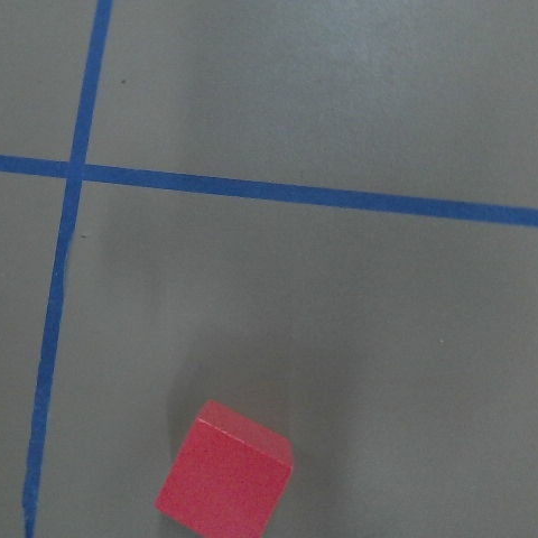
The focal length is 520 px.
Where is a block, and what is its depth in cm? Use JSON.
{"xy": [230, 473], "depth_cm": 24.2}
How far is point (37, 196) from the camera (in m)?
0.317
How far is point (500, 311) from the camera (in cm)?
27.9
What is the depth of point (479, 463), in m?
0.276
